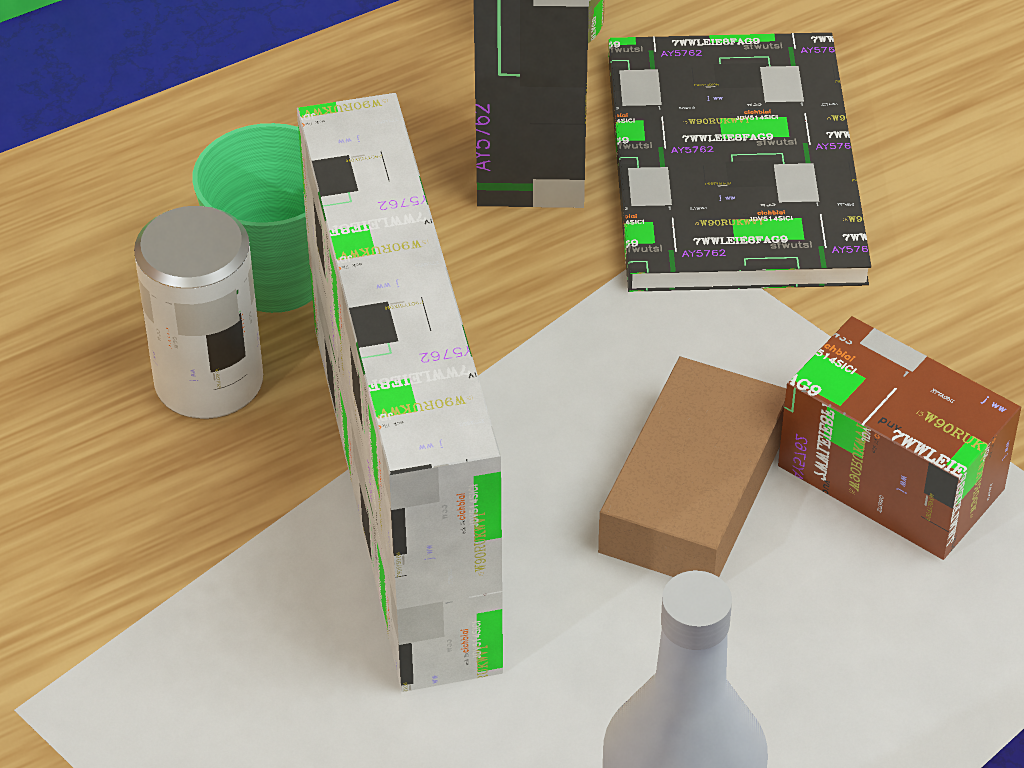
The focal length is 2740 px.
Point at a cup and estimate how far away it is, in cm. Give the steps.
Pixel: (262, 192)
Edges: (243, 127), (258, 310)
Size in the image = sqrt((258 - 243)^2 + (310 - 127)^2) = 184 px
Real size: about 11.3 cm
Depth = focal length * real size / size in the image = 2740 * 11.3 / 184 = 168.3 cm
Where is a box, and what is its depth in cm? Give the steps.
Pixel: (897, 436)
Edges: (793, 376), (999, 493)
Size in the image = sqrt((999 - 793)^2 + (493 - 376)^2) = 237 px
Real size: about 14.2 cm
Depth = focal length * real size / size in the image = 2740 * 14.2 / 237 = 164.2 cm
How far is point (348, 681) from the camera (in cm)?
151.5
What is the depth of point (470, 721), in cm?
149.7
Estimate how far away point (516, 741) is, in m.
1.488
